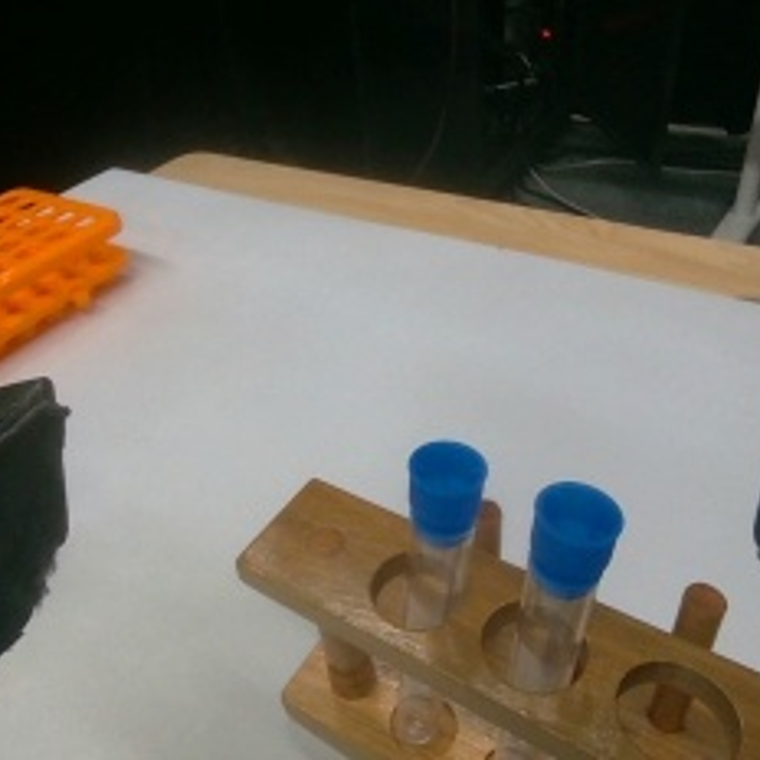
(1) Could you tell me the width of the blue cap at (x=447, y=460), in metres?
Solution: around 0.014 m
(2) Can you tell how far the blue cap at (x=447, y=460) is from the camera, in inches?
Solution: around 5.9 in
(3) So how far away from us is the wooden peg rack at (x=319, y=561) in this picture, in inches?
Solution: around 7.1 in
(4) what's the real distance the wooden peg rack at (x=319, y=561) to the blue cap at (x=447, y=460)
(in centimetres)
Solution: around 5.1 cm
